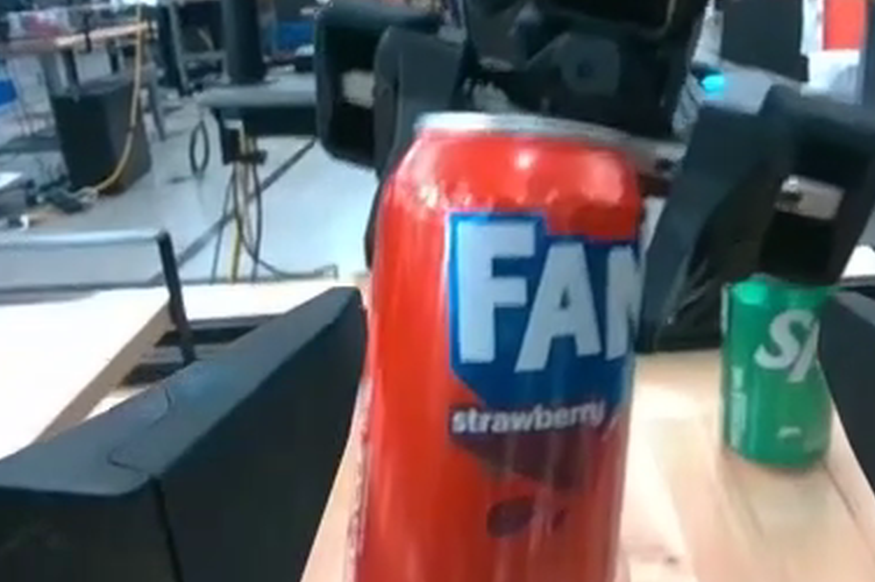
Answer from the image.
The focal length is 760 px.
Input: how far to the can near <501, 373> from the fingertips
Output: About 0.05 metres.
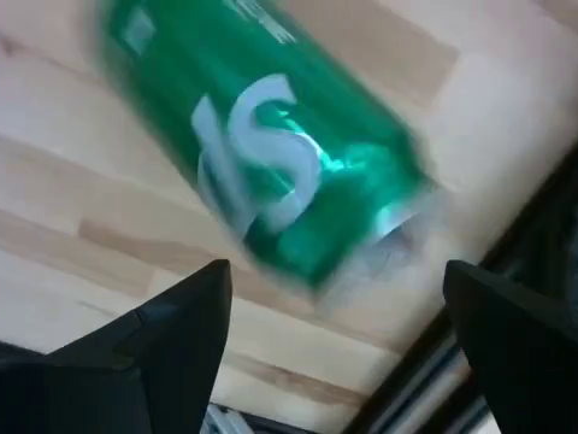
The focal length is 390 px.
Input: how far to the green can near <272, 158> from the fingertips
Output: About 0.04 metres.
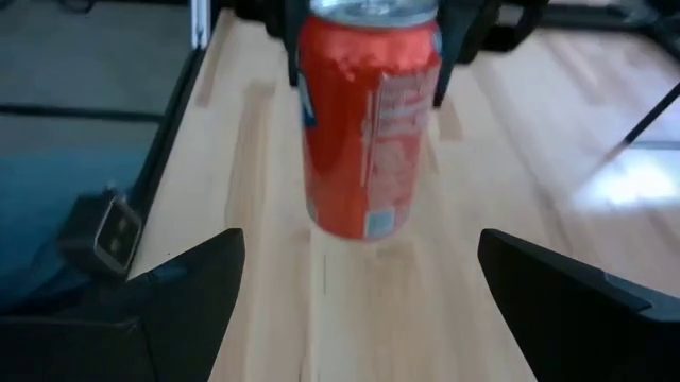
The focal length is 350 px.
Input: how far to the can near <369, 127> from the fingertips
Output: About 0.06 metres.
